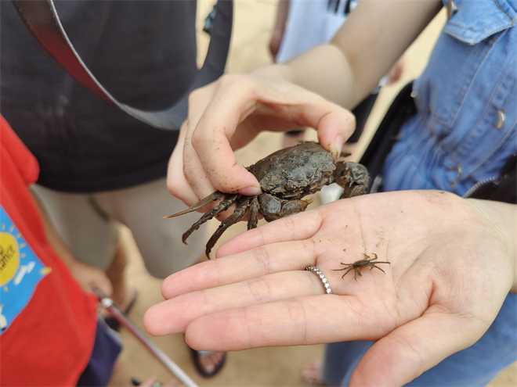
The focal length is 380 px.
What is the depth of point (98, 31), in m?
0.443
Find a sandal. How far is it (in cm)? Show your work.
Position in the image: (113, 320)
Endpoints: (110, 327), (137, 290)
Size in the image = √((137 - 110)² + (327 - 290)²) = 46 px
Physical size ≈ 9.0 cm
Depth = focal length × physical size / size in the image = 380 × 9.0 / 46 = 74.3 cm
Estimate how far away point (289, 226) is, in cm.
39.0
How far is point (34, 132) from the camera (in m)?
0.477
